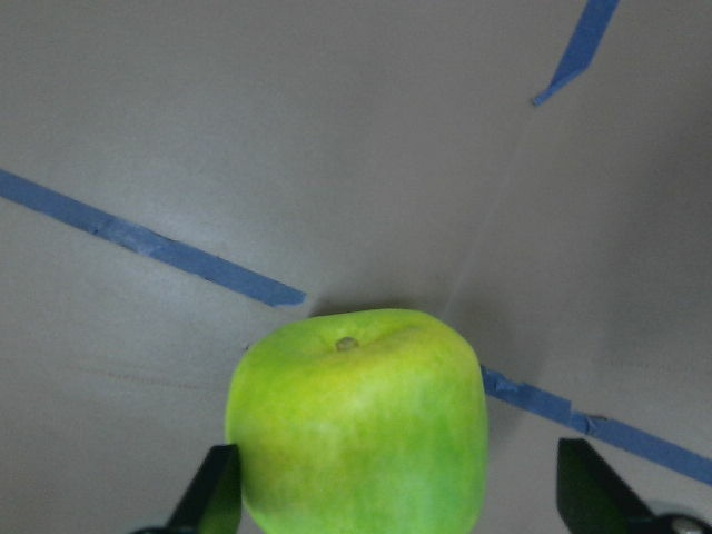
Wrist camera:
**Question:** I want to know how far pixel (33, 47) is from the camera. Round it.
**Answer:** around 7 inches

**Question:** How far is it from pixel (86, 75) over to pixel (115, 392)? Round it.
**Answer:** around 5 inches

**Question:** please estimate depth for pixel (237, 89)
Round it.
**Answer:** around 7 inches

